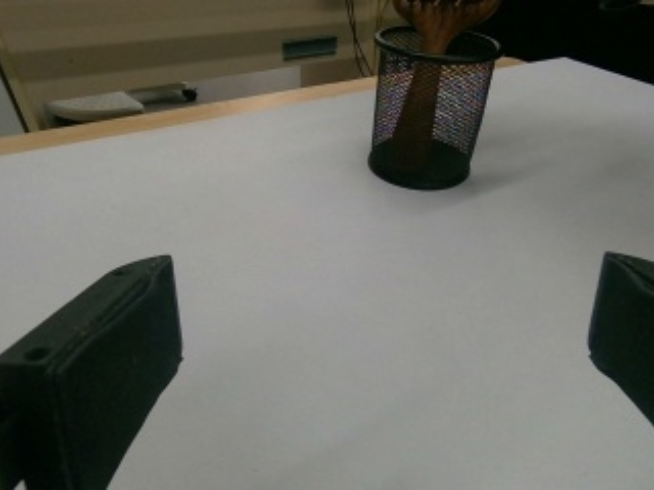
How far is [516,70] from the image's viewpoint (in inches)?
23.12

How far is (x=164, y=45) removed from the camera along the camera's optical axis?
1336 millimetres

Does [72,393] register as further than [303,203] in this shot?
No

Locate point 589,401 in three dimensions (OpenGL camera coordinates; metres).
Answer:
(0.116, -0.069, -0.192)

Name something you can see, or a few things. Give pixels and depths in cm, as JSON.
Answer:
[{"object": "cup", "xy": [434, 107], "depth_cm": 29.9}]

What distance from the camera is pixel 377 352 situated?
0.21 metres

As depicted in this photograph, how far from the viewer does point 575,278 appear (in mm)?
256

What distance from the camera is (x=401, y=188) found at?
335mm

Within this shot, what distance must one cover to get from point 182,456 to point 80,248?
0.522ft

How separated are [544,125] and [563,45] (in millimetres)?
711

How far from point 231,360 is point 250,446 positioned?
0.04 m

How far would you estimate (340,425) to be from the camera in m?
0.18

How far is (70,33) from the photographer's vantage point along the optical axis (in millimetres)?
1202

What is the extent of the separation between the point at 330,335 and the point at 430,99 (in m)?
0.18

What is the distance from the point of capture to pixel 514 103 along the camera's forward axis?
0.49m

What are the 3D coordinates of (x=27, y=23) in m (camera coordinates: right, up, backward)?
(-0.764, 0.566, -1.143)

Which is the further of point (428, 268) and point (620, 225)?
point (620, 225)

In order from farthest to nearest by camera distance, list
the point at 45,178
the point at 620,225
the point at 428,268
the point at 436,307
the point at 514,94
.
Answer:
the point at 514,94 → the point at 45,178 → the point at 620,225 → the point at 428,268 → the point at 436,307
